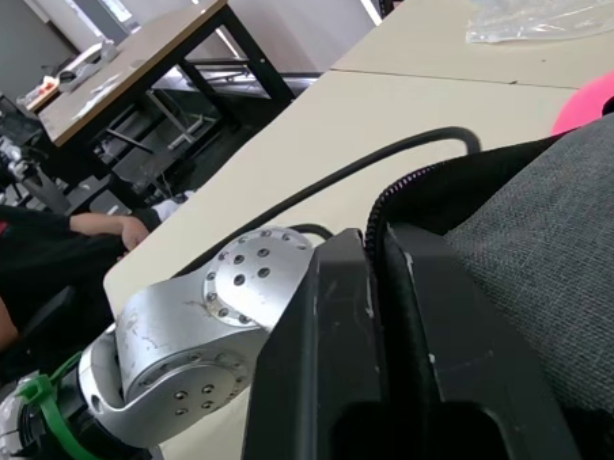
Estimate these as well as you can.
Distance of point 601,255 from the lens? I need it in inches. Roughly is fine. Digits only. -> 3
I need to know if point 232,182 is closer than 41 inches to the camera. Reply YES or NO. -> YES.
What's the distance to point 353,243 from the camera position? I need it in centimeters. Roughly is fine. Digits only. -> 9
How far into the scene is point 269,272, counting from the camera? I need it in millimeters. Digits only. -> 236
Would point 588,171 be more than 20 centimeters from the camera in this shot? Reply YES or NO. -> NO.
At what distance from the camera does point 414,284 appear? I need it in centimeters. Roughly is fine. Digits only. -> 7
